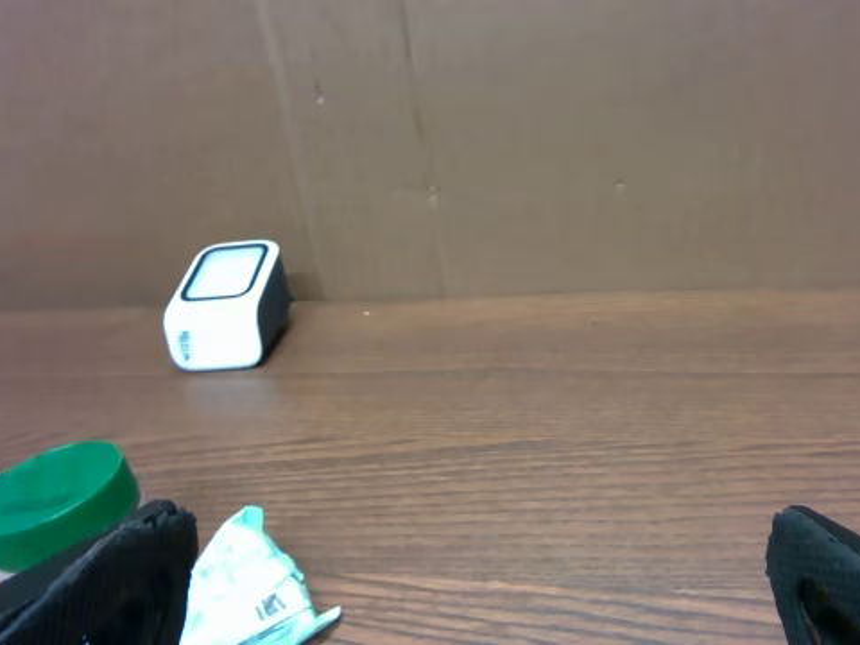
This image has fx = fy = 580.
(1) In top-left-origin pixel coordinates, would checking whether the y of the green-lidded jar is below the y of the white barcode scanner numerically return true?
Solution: no
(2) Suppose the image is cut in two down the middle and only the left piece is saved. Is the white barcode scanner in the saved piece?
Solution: yes
